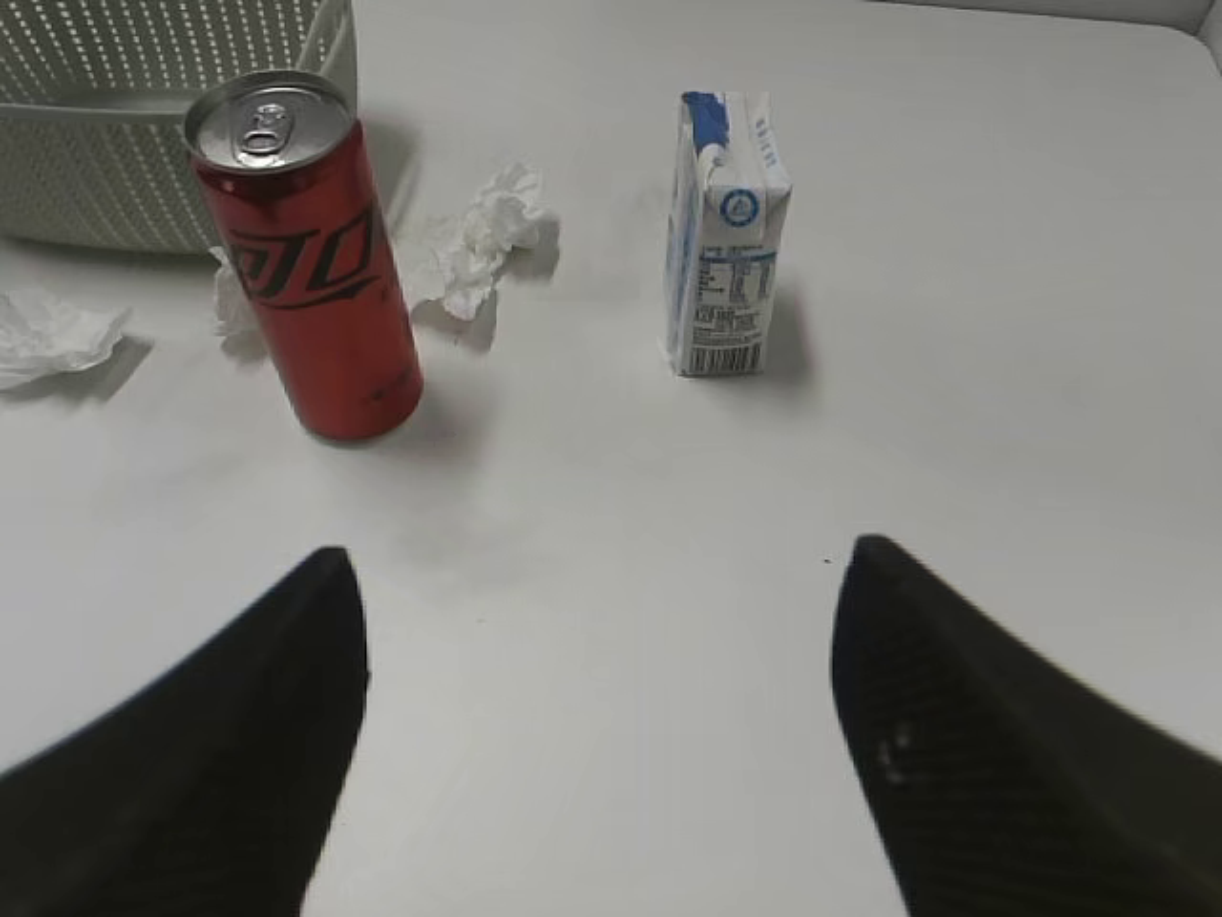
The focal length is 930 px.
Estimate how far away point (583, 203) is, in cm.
49.4
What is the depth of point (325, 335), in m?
0.341
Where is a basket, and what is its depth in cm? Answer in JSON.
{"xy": [104, 77], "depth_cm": 54.3}
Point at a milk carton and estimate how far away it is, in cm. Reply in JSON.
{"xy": [732, 180], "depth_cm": 34.2}
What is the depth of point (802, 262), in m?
0.467
